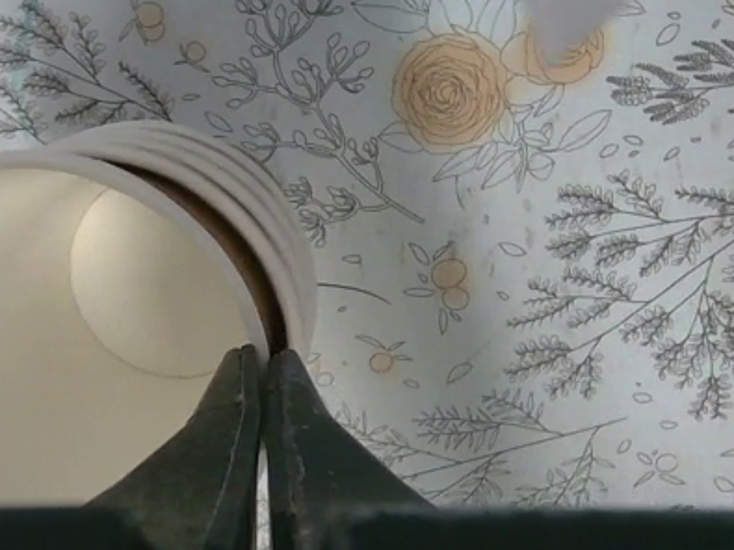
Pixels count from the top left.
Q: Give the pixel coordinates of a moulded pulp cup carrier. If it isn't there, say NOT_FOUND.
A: NOT_FOUND
Q: Please determine whether the point at 164,51 is closer to the camera than the point at 8,415. Write 1 for yes and 0 for no.
A: 0
Q: top cup visible? Write 1 for yes and 0 for no.
A: 1
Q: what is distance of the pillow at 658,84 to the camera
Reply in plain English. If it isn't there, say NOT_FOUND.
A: NOT_FOUND
